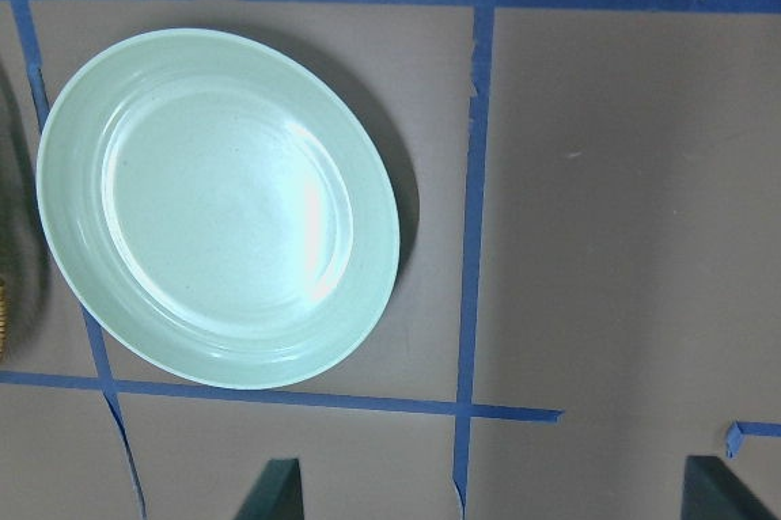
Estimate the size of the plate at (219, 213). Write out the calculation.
Actual span ≈ 19.7 cm
Opposite edges: (79, 70), (356, 347)
Span in pixels = sqrt((356 - 79)^2 + (347 - 70)^2) = 392 px
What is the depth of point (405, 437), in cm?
42.1
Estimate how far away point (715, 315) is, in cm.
36.4
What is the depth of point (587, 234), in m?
0.35
